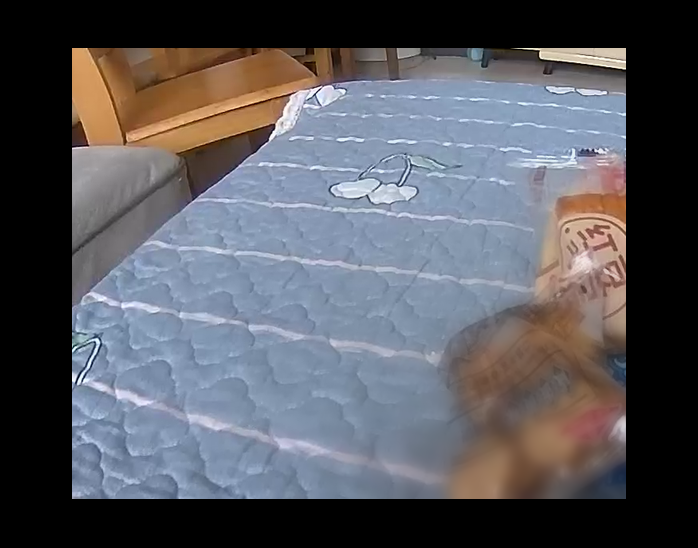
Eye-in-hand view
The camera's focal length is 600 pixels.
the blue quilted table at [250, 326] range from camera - 31 cm.
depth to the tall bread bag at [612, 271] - 22 cm.
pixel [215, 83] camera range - 113 cm.
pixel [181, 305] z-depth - 34 cm.
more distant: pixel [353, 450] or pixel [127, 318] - Pixel [127, 318].
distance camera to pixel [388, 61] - 246 cm.
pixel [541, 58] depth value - 247 cm.
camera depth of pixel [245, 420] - 25 cm.
